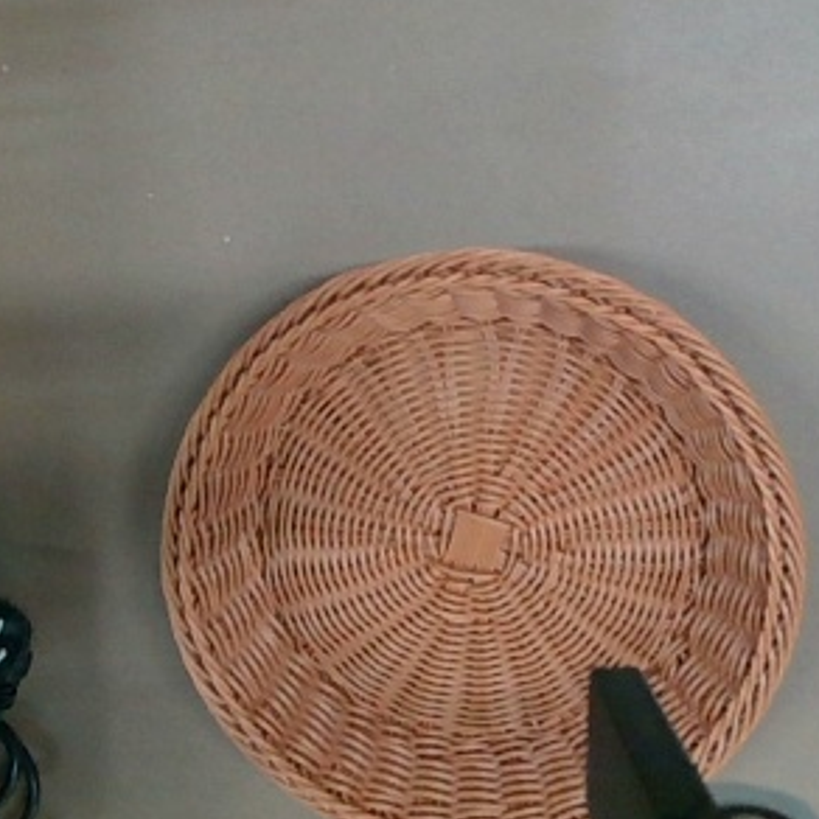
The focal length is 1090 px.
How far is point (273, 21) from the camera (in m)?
0.519
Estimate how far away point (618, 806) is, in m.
0.129
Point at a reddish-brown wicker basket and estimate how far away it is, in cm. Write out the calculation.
Position in the image: (475, 481)
Edge pixels: (207, 704), (751, 394)
Size in pixels = √((751 - 207)² + (704 - 394)²) = 626 px
Physical size ≈ 29.1 cm
Distance from the camera = focal length · physical size / size in pixels = 1090 · 29.1 / 626 = 50.7 cm
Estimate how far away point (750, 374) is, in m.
0.524
